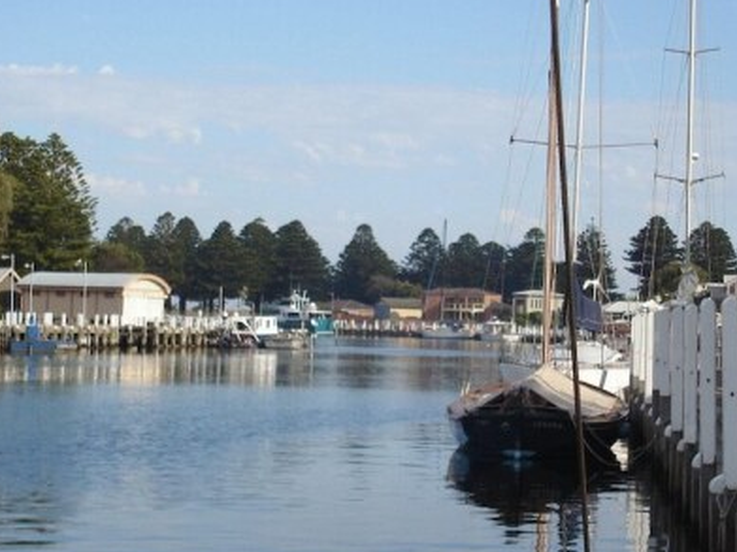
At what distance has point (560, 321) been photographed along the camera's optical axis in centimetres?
5471

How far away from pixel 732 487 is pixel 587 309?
3747 centimetres

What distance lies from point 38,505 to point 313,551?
658cm

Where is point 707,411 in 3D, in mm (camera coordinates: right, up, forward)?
(4347, -1739, 19945)

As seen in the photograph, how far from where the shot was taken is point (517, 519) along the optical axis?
25.3m

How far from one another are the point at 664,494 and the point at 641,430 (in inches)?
361

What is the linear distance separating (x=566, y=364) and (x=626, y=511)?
1851 cm

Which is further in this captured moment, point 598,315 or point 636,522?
point 598,315

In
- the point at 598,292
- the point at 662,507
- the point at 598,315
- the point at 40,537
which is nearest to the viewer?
the point at 40,537

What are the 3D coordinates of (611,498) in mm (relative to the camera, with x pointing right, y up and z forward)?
(4447, -4069, 28509)

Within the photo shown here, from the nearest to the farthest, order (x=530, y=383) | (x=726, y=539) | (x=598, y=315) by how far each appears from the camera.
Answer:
(x=726, y=539) < (x=530, y=383) < (x=598, y=315)

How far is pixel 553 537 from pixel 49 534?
7.34 m

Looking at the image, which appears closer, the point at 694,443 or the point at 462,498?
the point at 694,443

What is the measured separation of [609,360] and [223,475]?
2170cm

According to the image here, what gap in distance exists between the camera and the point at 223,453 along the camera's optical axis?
3692 cm

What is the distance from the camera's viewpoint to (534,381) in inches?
1350

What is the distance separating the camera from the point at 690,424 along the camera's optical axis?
76.5 feet

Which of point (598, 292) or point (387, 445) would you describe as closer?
point (387, 445)

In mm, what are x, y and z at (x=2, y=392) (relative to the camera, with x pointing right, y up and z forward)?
(-13504, -4320, 58186)

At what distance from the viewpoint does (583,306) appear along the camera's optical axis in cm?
5270

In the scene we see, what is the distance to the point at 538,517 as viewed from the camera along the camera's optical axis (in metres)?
25.7

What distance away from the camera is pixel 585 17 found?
4843 cm

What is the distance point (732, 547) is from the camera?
16.6m
